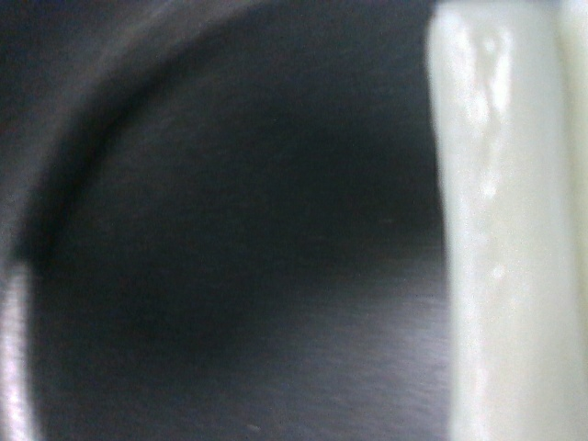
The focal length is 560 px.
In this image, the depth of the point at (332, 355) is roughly 14 cm.
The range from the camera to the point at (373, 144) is 13 cm.
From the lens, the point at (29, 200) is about 14 cm away.
